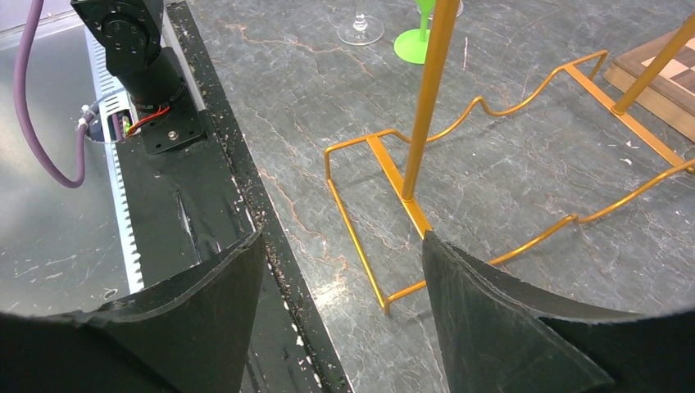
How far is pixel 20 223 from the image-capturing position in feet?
1.240

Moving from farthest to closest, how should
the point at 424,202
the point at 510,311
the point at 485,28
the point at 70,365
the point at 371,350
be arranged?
the point at 485,28 → the point at 424,202 → the point at 371,350 → the point at 510,311 → the point at 70,365

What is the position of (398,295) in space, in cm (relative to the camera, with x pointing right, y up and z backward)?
(4.0, -7.4, -26.8)

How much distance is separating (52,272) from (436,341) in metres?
0.370

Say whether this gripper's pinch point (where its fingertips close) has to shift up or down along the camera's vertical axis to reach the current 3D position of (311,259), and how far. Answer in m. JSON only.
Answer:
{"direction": "down", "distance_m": 0.041}

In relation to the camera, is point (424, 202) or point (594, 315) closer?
point (594, 315)

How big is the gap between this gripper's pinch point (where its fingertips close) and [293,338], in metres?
0.186

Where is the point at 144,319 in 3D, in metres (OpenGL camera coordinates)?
(-0.035, -0.022, -0.062)

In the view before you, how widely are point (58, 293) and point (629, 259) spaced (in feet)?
1.726

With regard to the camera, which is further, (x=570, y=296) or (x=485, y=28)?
(x=485, y=28)

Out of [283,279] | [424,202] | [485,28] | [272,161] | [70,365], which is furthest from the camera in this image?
[485,28]

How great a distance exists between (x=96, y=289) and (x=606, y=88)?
1.957 feet

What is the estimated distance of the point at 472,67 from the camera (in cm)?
45.6

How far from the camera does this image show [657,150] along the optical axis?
12.38 inches

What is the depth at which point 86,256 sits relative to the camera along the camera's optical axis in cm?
35.0

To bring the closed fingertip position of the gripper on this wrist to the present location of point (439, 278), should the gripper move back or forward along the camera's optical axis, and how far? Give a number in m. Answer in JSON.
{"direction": "back", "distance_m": 0.028}

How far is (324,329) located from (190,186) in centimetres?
21.5

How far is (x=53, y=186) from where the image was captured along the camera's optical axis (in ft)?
1.318

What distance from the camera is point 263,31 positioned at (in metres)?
0.532

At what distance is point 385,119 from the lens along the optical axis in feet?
1.378

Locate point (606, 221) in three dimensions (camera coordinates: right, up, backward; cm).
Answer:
(24.7, -2.2, -33.2)

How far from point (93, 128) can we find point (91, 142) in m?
0.024

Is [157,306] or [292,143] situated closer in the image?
[157,306]

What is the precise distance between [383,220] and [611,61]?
336mm

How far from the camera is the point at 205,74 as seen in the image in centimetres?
49.2

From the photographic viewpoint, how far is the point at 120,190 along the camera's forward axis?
39.2cm

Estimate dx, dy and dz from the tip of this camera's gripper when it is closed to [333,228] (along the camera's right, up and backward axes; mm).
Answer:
(-11, -13, -201)
